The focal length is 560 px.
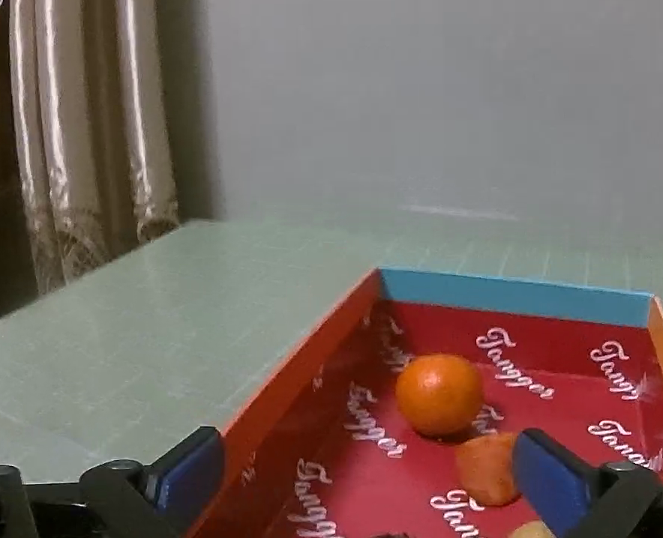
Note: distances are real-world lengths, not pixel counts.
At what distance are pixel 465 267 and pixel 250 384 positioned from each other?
0.823 ft

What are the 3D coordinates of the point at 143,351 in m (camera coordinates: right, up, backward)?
(-0.131, -0.056, -0.373)

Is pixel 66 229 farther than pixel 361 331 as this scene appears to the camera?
Yes

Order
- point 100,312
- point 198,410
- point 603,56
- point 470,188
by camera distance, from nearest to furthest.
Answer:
point 198,410, point 100,312, point 603,56, point 470,188

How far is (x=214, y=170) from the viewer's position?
742 mm

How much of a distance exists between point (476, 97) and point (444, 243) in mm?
160

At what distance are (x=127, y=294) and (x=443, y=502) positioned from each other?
1.137ft

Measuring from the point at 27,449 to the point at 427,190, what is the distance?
482mm

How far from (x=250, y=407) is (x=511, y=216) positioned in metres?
0.45

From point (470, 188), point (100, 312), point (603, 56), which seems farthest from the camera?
point (470, 188)

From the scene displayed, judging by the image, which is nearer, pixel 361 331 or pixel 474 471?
pixel 474 471

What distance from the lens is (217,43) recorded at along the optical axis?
0.68 meters

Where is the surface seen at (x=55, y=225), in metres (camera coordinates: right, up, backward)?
(-0.358, 0.060, -0.666)

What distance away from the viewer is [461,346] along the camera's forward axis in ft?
1.08

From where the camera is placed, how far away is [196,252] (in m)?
0.57

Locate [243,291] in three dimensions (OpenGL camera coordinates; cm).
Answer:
(-7.4, -1.8, -46.5)

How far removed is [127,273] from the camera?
1.730 ft

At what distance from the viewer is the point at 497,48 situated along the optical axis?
53.2 centimetres

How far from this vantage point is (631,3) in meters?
0.45

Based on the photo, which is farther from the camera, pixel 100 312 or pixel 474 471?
pixel 100 312

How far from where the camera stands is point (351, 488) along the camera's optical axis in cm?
23.6

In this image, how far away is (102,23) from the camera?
63.6 cm

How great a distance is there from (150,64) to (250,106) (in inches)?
5.64
